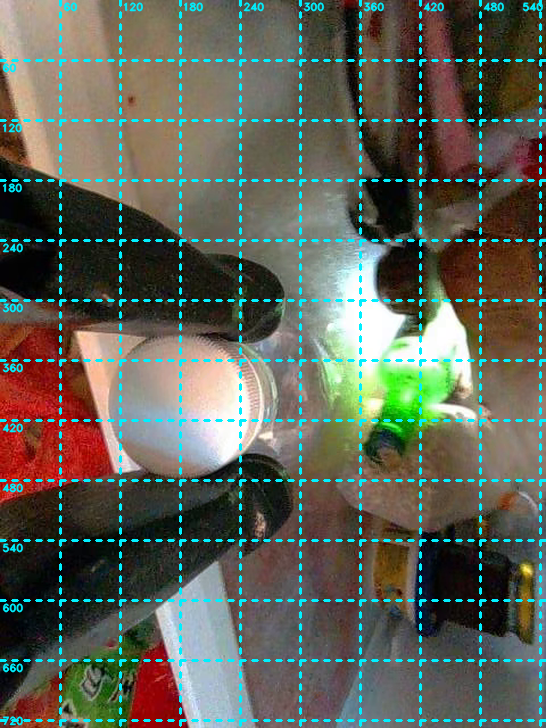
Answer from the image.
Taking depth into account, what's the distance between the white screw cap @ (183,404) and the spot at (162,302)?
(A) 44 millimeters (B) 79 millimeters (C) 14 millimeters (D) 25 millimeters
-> D
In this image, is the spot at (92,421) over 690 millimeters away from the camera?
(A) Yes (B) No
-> B
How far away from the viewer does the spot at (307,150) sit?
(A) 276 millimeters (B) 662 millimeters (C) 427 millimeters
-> A
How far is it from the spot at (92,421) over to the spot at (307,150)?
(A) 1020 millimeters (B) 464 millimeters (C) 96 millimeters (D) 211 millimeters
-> D
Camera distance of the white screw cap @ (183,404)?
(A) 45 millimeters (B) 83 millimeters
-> B
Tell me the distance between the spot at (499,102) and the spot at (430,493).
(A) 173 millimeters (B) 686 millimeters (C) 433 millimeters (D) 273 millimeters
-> D
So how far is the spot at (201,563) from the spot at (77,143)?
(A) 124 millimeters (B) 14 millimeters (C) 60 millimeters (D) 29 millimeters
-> A
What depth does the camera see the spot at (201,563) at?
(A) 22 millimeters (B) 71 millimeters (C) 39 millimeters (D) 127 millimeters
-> B
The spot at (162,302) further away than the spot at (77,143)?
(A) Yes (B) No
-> B
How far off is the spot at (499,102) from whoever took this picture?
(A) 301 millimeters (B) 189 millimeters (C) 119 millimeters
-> A
